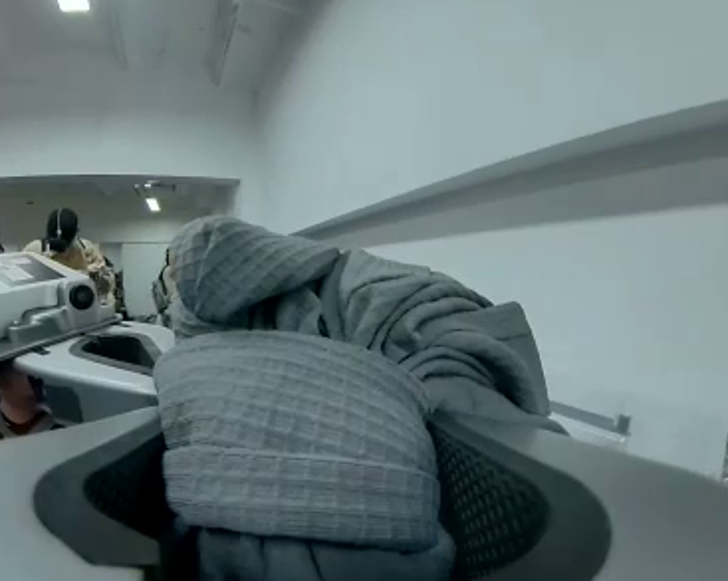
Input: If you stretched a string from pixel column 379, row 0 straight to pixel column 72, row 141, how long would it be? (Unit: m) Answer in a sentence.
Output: My estimate is 2.88 metres.
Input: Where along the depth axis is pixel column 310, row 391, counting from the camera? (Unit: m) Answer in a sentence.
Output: The camera is 0.07 metres from pixel column 310, row 391.
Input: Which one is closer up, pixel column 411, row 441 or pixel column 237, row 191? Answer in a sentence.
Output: It's pixel column 411, row 441.
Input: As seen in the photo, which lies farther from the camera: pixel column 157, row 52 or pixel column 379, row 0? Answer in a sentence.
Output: That would be pixel column 157, row 52.
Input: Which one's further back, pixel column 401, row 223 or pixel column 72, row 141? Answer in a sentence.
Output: Pixel column 72, row 141 is deeper.
